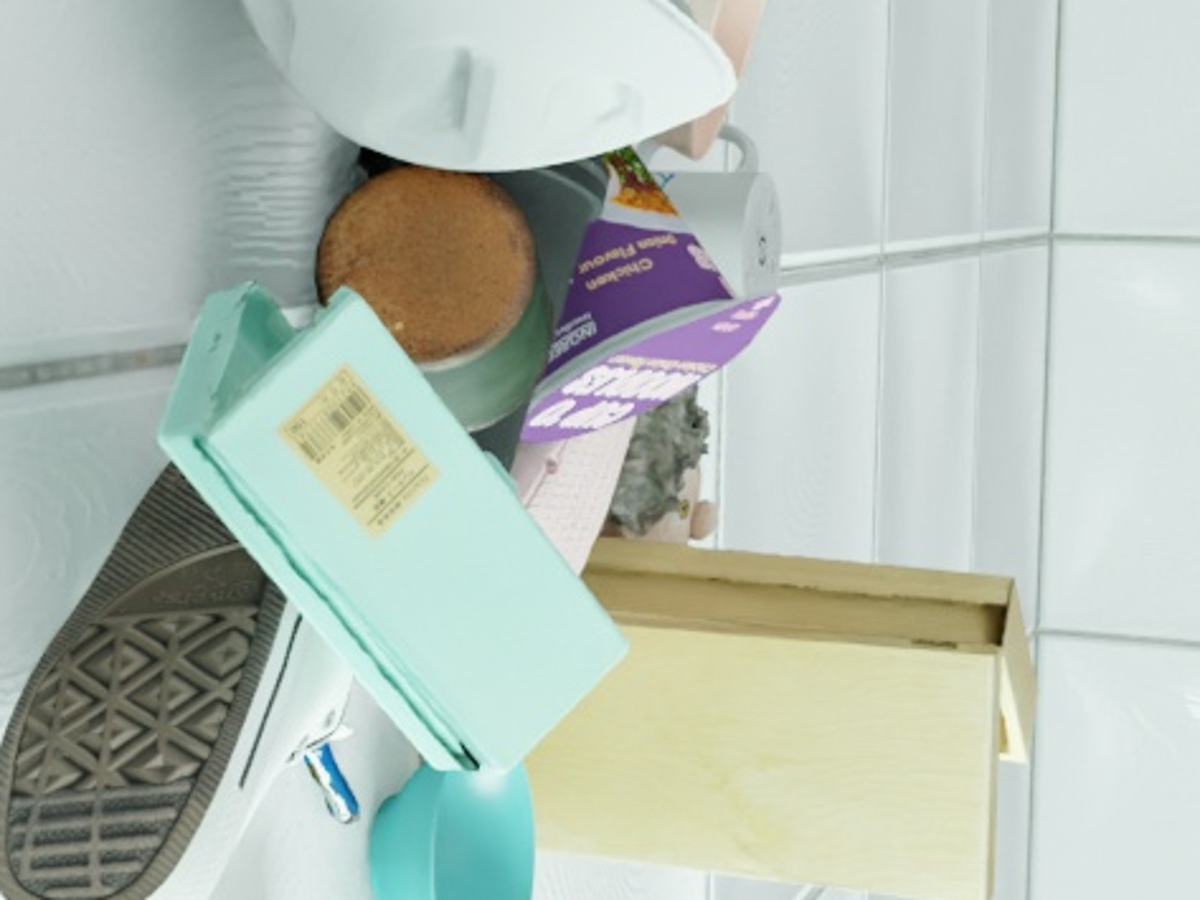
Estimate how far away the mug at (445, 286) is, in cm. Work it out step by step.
Endpoints: (337, 201), (534, 380)
Physical size ≈ 10.0 cm
Size in pixels = √((534 − 337)² + (380 − 201)²) = 266 px
Focal length ≈ 2330 px
Distance = focal length × physical size / size in pixels = 2330 × 10.0 / 266 = 87.6 cm
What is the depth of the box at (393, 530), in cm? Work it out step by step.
Endpoints: (204, 303), (558, 725)
Physical size ≈ 17.9 cm
Size in pixels = √((558 − 204)² + (725 − 303)²) = 551 px
Distance = focal length × physical size / size in pixels = 2330 × 17.9 / 551 = 75.7 cm
